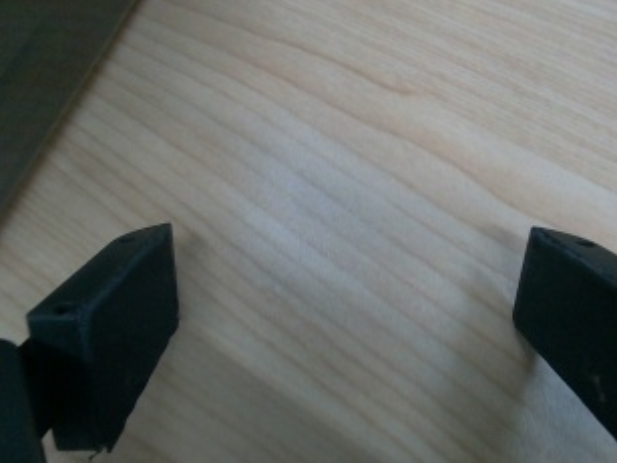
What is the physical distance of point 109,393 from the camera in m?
0.065

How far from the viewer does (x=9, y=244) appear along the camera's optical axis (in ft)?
0.357

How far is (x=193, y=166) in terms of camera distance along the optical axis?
11.9 centimetres

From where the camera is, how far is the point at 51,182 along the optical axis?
11.7 cm

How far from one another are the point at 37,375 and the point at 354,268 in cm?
6.8

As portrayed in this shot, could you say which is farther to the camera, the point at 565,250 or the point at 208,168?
the point at 208,168

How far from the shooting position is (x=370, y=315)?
0.101 m

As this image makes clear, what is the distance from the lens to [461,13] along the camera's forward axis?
0.482 feet

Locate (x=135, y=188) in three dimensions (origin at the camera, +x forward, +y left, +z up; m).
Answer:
(0.116, 0.046, 0.012)

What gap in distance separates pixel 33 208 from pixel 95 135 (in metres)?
0.026

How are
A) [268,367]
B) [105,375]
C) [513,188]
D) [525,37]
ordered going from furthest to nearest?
[525,37], [513,188], [268,367], [105,375]

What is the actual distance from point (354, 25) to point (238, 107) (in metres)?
0.050

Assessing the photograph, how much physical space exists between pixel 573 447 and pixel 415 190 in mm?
67

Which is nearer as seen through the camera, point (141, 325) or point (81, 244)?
point (141, 325)

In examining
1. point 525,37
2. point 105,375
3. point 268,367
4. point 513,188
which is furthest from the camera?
point 525,37

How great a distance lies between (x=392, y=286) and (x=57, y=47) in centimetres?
12.9

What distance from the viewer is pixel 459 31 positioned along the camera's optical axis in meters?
0.143

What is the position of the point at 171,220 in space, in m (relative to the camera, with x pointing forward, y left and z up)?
(0.112, 0.035, 0.003)

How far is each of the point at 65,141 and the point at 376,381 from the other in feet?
0.347

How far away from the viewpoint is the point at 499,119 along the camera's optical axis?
12.7 cm

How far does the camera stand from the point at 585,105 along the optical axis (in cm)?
13.0

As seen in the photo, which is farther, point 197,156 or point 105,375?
point 197,156

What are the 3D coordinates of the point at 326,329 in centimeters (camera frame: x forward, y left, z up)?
(10.0, -0.4, -2.2)
